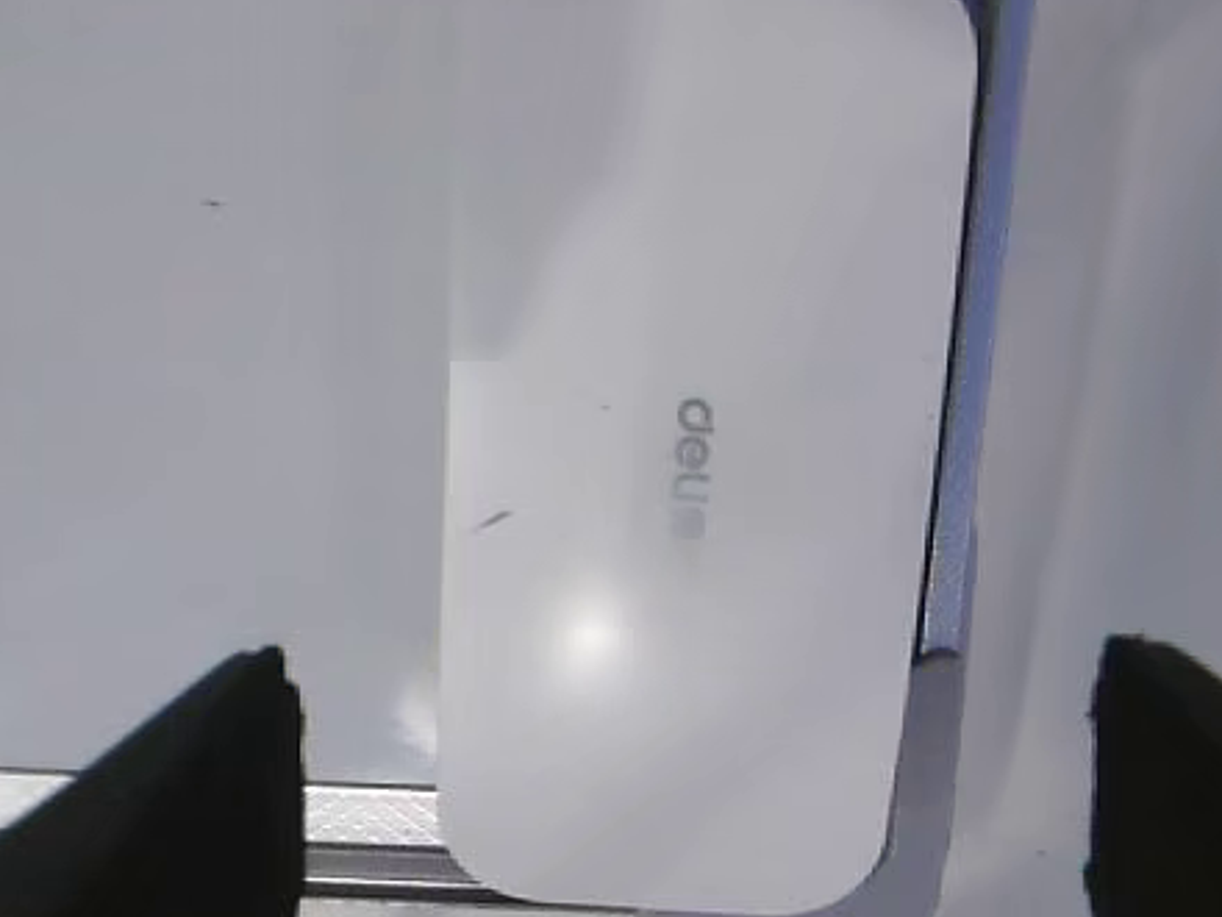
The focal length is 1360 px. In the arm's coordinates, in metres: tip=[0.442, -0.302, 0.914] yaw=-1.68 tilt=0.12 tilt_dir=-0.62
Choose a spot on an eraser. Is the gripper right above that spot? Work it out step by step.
Eraser: at (701, 384)
Going straight down, the gripper lands at: (660, 511)
Offset right in the image ≈ 0.005 m
Offset up in the image ≈ 0.017 m
Image right, in the arm's axes = (cos(yaw), sin(yaw)) = (cos(-1.68), sin(-1.68)) = (-0.109, -0.994)
Image up, in the arm's axes = (-sin(yaw), cos(yaw)) = (0.994, -0.109)
Move = offset right × image right + offset up × image up = 0.005 × (-0.109, -0.994) + 0.017 × (0.994, -0.109) = (0.016, -0.007) m
New position = tip + move = (0.442, -0.302) + (0.016, -0.007) = (0.458, -0.309) m
Distance to move = √(0.016² + (-0.007)²) = 0.017 m
Lined up (within 0.02 m)? 0.017 < 0.02, so yes
